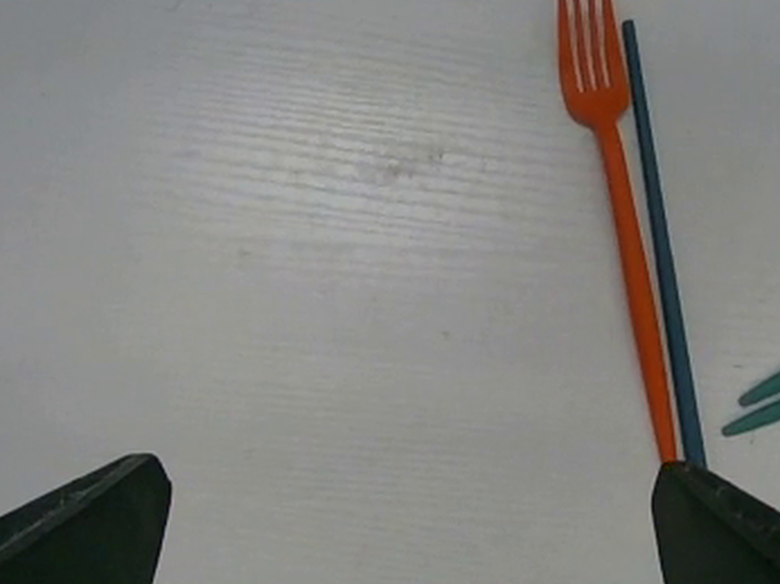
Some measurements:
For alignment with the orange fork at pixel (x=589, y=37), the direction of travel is right.
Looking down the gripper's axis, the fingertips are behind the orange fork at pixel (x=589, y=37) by twenty centimetres.
